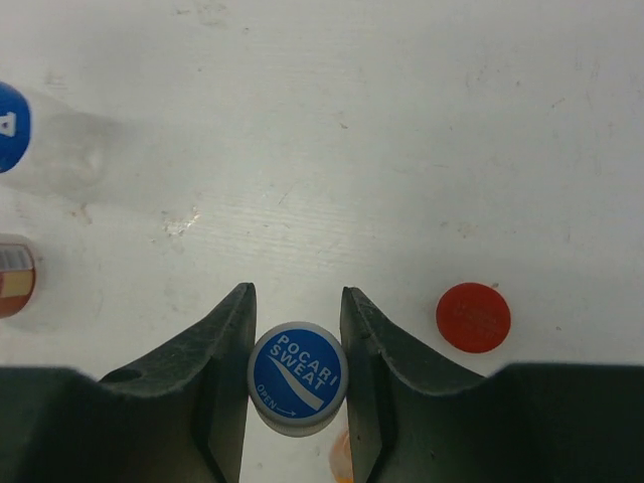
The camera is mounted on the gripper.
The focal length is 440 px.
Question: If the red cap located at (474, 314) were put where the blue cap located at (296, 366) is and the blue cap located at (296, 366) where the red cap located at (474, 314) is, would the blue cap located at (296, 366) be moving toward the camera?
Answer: No.

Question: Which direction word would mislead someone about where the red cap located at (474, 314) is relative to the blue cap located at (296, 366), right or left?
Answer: Left.

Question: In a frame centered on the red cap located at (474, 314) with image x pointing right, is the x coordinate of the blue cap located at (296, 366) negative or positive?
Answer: Negative.

